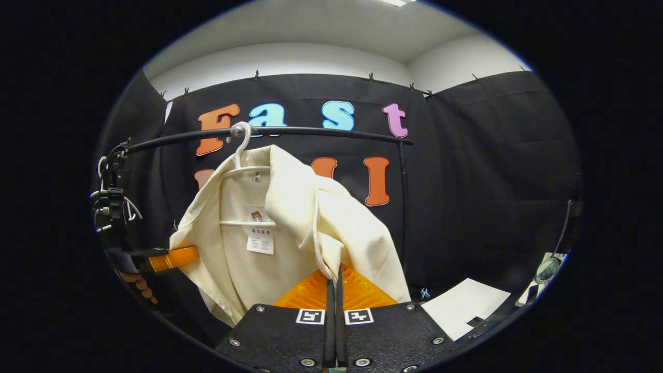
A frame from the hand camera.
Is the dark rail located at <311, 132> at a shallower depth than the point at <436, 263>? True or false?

True.

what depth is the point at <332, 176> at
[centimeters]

About 82.9 cm.

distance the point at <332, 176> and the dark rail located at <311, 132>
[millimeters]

About 521 mm.

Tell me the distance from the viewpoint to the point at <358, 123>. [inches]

About 35.4 in.

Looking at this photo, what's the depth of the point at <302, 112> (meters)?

About 0.828 m.

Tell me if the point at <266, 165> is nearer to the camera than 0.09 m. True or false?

False.

